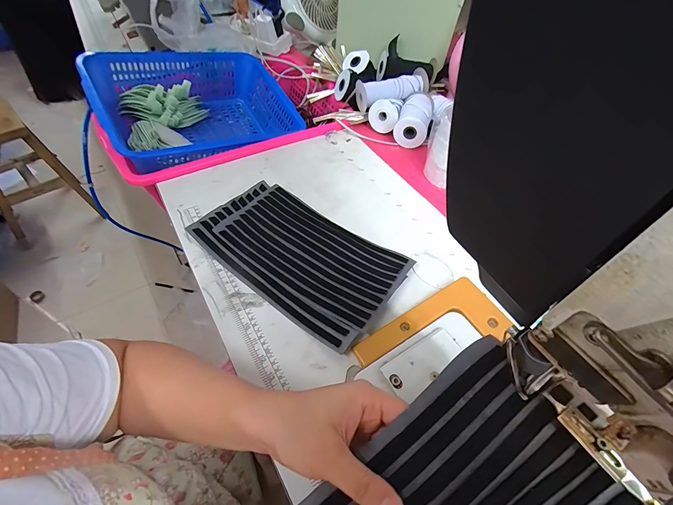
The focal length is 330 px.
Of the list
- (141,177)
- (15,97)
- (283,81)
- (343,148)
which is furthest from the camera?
(15,97)

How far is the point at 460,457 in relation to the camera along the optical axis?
0.21m

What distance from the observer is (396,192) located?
627 mm

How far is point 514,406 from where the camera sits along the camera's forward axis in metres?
0.22

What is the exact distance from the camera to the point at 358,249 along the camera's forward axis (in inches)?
20.36

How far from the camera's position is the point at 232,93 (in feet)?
2.86

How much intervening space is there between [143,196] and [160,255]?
1.902ft

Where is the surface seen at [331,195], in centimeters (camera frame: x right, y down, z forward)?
(-0.9, -10.8, 62.3)

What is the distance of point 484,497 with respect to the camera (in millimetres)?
201

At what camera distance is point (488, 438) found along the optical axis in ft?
0.69

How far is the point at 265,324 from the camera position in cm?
44.1

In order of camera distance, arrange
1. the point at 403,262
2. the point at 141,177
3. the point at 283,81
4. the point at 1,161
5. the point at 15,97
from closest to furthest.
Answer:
1. the point at 403,262
2. the point at 141,177
3. the point at 283,81
4. the point at 1,161
5. the point at 15,97

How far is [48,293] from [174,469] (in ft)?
4.33

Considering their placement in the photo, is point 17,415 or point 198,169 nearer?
point 17,415

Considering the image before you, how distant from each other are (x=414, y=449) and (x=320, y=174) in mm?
513

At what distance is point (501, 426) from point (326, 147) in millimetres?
596

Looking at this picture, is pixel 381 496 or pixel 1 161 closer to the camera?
pixel 381 496

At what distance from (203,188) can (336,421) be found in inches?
20.10

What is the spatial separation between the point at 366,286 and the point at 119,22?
1000mm

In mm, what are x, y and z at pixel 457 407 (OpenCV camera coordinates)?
(84, 107, 226)

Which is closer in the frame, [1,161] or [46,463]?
[46,463]

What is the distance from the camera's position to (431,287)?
495mm

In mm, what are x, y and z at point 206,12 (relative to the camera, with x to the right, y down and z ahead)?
(-399, -734, 1004)
